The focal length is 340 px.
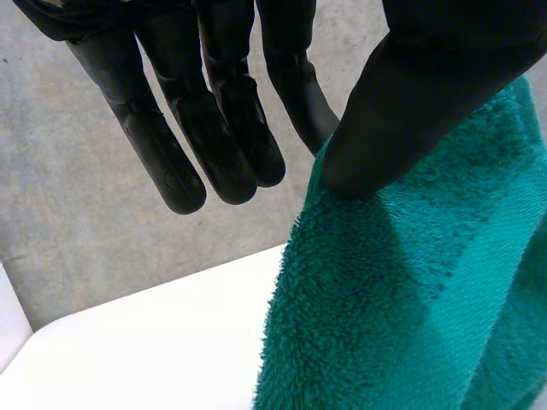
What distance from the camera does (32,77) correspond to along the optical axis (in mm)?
579

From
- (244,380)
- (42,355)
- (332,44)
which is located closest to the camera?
(244,380)

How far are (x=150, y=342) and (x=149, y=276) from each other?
229 millimetres

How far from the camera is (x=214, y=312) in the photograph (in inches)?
20.50

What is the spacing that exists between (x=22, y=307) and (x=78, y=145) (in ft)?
1.06

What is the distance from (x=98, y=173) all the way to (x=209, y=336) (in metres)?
0.38

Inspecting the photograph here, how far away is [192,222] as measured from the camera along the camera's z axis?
2.284 feet

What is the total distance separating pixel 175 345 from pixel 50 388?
162mm

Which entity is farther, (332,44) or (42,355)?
(332,44)

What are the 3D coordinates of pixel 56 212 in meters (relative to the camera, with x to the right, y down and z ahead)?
(-0.405, 0.008, 0.619)

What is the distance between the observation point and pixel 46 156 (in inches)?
23.68

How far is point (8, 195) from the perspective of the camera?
0.59m

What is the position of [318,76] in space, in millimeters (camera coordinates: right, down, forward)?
(92, -276, 701)

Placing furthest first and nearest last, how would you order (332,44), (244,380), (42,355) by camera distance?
(332,44) > (42,355) > (244,380)

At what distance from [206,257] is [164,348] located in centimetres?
27.5

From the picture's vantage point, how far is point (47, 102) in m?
0.59

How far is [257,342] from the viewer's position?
418 millimetres

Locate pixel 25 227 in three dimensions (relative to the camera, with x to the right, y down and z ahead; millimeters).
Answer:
(-457, 36, 609)

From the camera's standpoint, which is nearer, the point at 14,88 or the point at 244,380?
the point at 244,380

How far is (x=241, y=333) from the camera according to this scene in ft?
1.46

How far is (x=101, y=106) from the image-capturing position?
0.61 m

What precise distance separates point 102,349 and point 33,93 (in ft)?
1.49

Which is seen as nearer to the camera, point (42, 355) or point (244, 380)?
point (244, 380)
